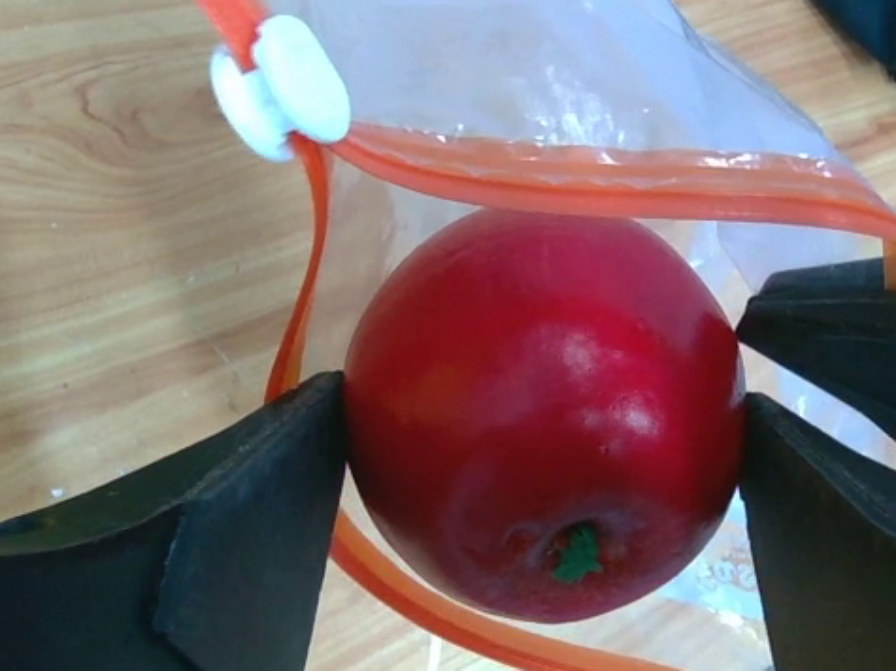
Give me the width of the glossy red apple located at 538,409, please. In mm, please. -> 69mm
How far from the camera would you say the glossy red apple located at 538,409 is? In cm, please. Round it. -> 11cm
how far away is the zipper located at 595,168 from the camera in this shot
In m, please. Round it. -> 0.12m
